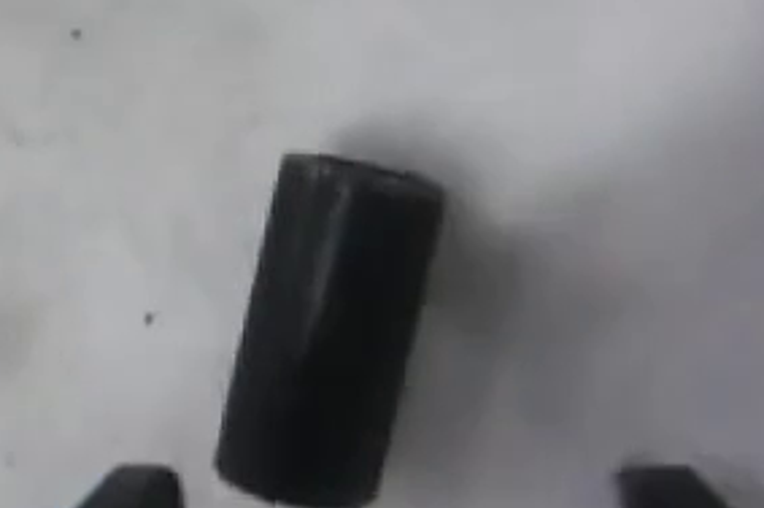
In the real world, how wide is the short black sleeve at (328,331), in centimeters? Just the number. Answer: 1.6
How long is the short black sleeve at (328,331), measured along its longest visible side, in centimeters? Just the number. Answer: 3.4
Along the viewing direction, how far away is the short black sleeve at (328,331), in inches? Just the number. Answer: 5.1
